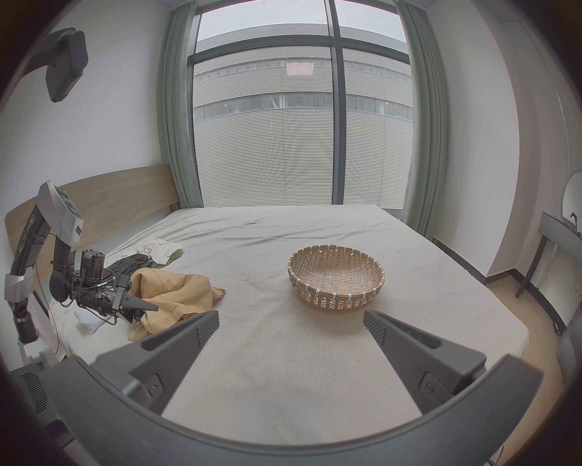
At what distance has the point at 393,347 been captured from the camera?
0.201ft

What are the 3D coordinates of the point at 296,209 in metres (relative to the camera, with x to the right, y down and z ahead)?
(0.043, -0.197, 1.270)

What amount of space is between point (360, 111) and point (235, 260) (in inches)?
59.13

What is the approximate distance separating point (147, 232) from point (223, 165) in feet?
2.992

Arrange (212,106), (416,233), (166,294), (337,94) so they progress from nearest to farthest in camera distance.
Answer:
1. (166,294)
2. (416,233)
3. (337,94)
4. (212,106)

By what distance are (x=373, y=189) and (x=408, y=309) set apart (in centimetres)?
126.1

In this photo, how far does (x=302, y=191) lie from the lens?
4.881 ft

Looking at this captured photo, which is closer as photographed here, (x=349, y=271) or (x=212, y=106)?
(x=349, y=271)

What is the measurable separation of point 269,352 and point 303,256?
1.031 ft

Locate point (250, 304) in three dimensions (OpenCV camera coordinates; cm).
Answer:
(-11.1, 19.8, 41.0)

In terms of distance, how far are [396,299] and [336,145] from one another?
1312mm

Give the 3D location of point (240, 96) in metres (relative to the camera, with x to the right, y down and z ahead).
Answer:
(-0.469, -1.280, 1.141)

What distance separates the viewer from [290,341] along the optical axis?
30.5 cm

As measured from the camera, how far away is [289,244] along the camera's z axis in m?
0.721

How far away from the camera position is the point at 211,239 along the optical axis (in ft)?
2.563

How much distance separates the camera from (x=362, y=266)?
0.495 metres

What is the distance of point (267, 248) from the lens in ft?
2.256

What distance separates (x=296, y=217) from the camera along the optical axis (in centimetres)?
108.1

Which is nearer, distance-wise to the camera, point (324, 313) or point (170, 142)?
point (324, 313)

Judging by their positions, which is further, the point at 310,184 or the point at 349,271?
the point at 310,184

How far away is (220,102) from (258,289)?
168.7cm

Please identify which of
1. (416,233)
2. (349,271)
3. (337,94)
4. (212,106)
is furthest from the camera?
(212,106)

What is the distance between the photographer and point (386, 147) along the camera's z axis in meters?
1.179
